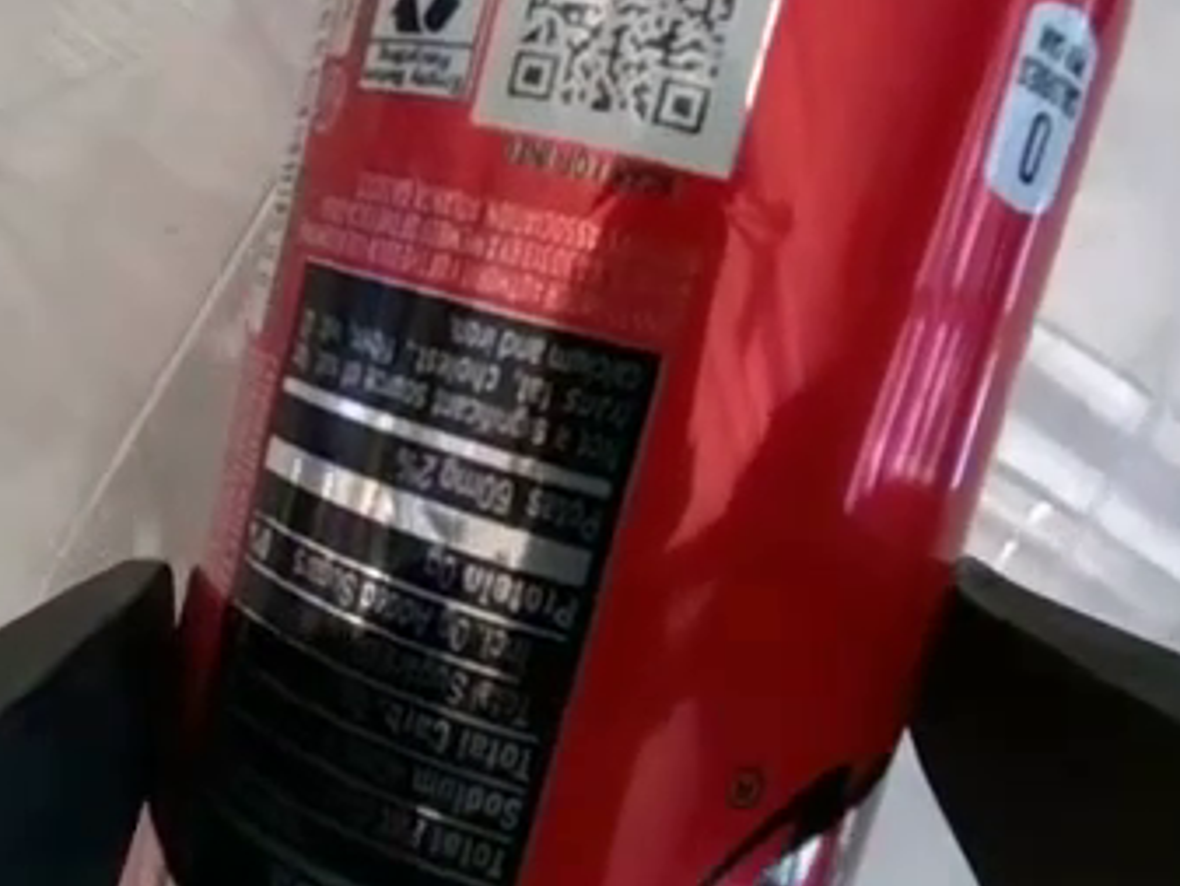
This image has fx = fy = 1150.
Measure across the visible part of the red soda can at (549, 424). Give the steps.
Physical size ~ 5.9 cm
Opposite edges: (252, 353), (960, 524)
Size in pixels = sqrt((960 - 252)**2 + (524 - 353)**2) = 728 px
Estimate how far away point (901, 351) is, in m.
0.083
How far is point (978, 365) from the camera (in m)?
0.087
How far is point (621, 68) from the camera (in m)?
0.079
